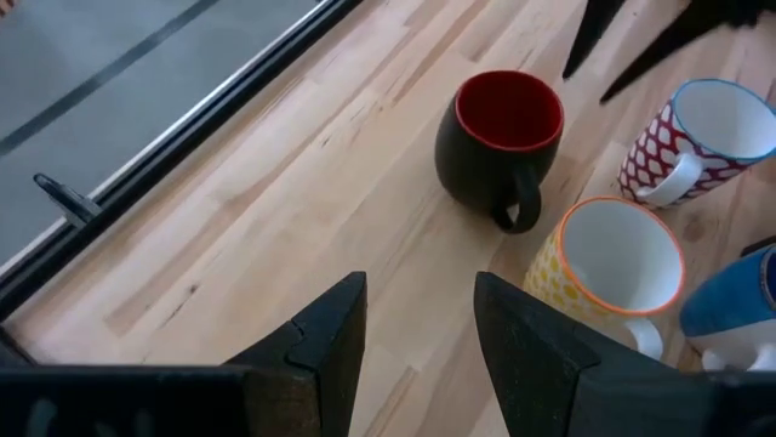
Q1. Split the photo with one vertical cut so the yellow-rimmed patterned mug at (604, 274) and the blue mug at (729, 311) land in different parts: is the yellow-rimmed patterned mug at (604, 274) in the left or right part?
A1. left

Q2. Suppose the picture is mirrored left-to-right. Is the yellow-rimmed patterned mug at (604, 274) then to the right or left of the blue mug at (729, 311)?
A2. right

Q3. From the camera's view, which way should the gripper move to get away from the red-patterned white mug at (720, 128): left or right?
A3. left

Q4. Would a rule saying the gripper must be to the left of the red-patterned white mug at (720, 128), in the camera's view, be satisfied?
A4. yes

